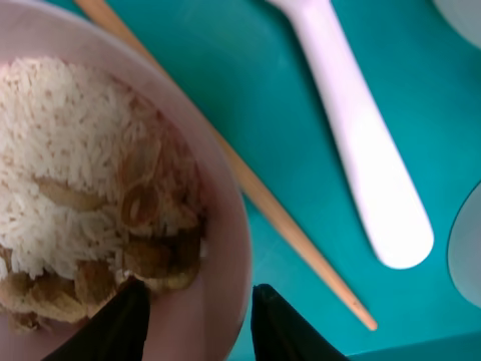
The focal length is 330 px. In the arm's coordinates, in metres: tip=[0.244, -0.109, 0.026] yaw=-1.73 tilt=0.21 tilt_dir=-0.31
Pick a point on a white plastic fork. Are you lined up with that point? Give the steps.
White plastic fork: at (391, 209)
Spot straight below the gripper: (198, 291)
Gap right in the picture ≈ 0.071 m
Gap up in the picture ≈ 0.018 m
Picture right, in the arm's axes = (cos(yaw), sin(yaw)) = (cos(-1.73), sin(-1.73)) = (-0.159, -0.987)
Picture up, in the arm's axes = (-sin(yaw), cos(yaw)) = (0.987, -0.159)
Move = gap right × picture right + gap up × picture up = 0.071 × (-0.159, -0.987) + 0.018 × (0.987, -0.159) = (0.006, -0.073) m
Goal = tip + move = (0.244, -0.109) + (0.006, -0.073) = (0.250, -0.182) m
Distance to move = √(0.006² + (-0.073)²) = 0.073 m
Lined up (within 0.02 m)? 0.073 ≥ 0.02, so no
